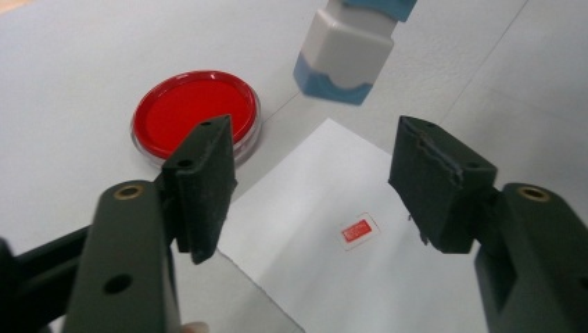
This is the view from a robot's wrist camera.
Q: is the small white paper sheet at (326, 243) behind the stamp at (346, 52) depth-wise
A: Yes.
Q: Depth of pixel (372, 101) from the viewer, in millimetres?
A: 210 mm from the camera.
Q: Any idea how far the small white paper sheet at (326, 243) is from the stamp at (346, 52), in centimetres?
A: roughly 9.3 cm
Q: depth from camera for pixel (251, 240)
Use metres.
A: Somewhere near 0.151 m.
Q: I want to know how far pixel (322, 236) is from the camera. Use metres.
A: I'd say 0.152 m.
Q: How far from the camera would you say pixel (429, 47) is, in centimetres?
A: It's 24.7 cm away.
